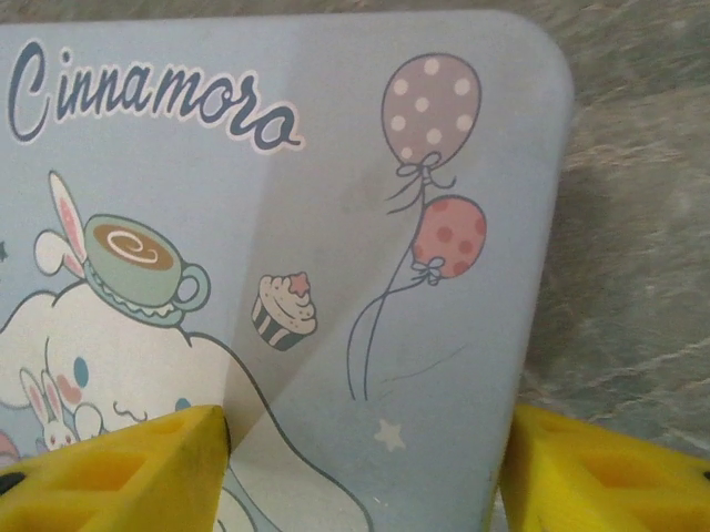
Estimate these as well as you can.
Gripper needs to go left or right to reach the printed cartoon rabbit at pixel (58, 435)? Confirmed: left.
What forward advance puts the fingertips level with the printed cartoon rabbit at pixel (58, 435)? Around 1.3 cm to go.
